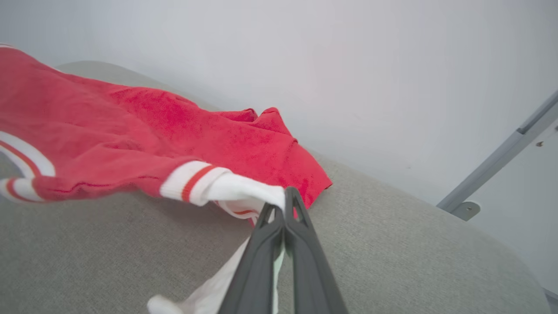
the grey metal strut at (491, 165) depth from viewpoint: 0.42 m
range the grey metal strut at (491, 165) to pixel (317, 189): 0.39 m
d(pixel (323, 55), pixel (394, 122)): 0.19 m
